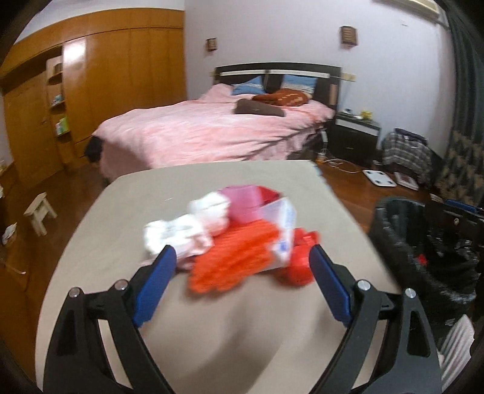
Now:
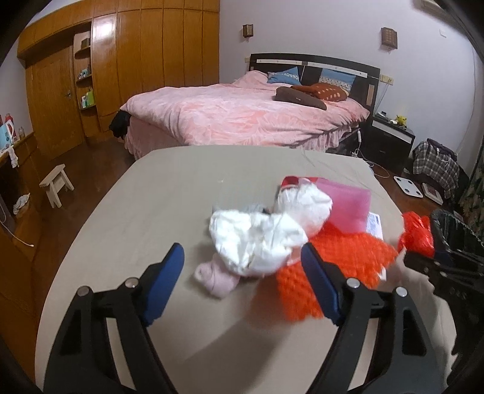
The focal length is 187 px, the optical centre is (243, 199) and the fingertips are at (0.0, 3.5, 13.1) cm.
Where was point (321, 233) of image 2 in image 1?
[229, 227]
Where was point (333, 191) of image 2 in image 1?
[233, 192]
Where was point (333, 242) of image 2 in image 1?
[235, 232]
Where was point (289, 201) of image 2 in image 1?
[192, 208]
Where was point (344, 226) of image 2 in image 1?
[242, 217]
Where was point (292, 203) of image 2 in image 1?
[195, 208]
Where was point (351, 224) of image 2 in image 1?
[246, 215]
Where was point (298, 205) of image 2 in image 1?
[198, 210]
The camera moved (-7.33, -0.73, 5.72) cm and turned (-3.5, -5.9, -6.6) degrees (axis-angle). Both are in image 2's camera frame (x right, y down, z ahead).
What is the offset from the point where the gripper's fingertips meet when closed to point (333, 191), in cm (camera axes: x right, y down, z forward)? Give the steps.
Match in image 1: (233, 192)
Lens distortion: too large to triangulate
Estimated depth ≈ 15.6 cm
Right of the camera ≈ 8.3 cm
Down from the camera ≈ -0.7 cm
Offset = (right, down, depth) - fingertips = (8.3, -0.7, 15.6) - (0.0, 3.5, 13.1) = (8.3, -4.2, 2.5) cm
If I closed now, would that point be between the fingertips? no
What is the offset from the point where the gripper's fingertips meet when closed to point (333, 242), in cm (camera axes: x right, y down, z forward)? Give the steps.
Match in image 1: (235, 232)
Lens distortion: too large to triangulate
Estimated depth ≈ 14.8 cm
Right of the camera ≈ 8.0 cm
Down from the camera ≈ 3.8 cm
Offset = (right, down, depth) - fingertips = (8.0, 3.8, 14.8) - (0.0, 3.5, 13.1) = (8.0, 0.3, 1.7) cm
If I closed now, would that point be between the fingertips? no
